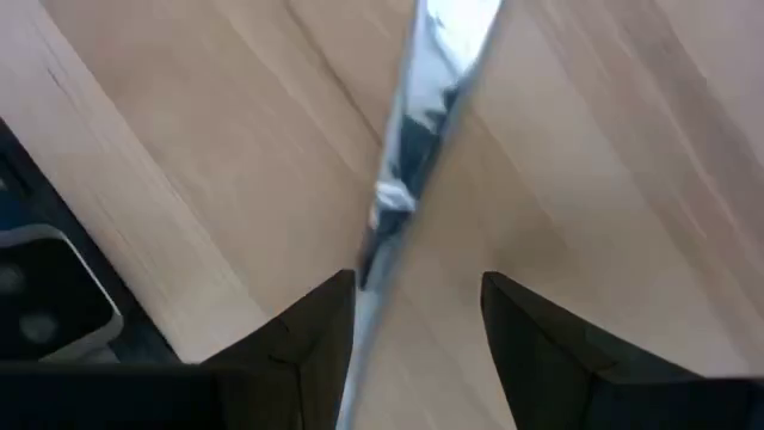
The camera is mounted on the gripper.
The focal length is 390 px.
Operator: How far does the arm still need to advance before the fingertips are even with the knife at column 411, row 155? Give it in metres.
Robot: Approx. 0.011 m
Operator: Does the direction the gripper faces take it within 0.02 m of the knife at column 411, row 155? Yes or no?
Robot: No
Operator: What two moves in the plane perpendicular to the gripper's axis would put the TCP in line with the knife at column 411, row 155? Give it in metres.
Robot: Left by 0.003 m; up by 0.034 m
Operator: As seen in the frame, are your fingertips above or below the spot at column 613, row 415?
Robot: Above
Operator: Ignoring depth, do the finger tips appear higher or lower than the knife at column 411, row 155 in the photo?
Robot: Lower
